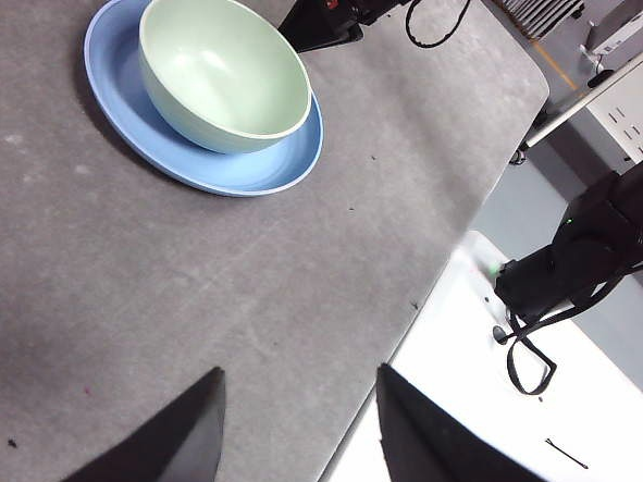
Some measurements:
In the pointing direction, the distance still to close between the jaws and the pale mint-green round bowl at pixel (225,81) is 361 mm.
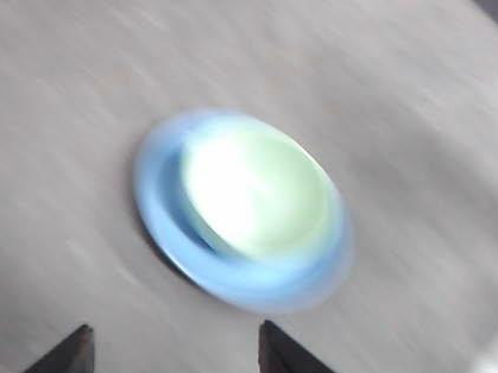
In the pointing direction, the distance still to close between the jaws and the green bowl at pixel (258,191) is 392 mm.
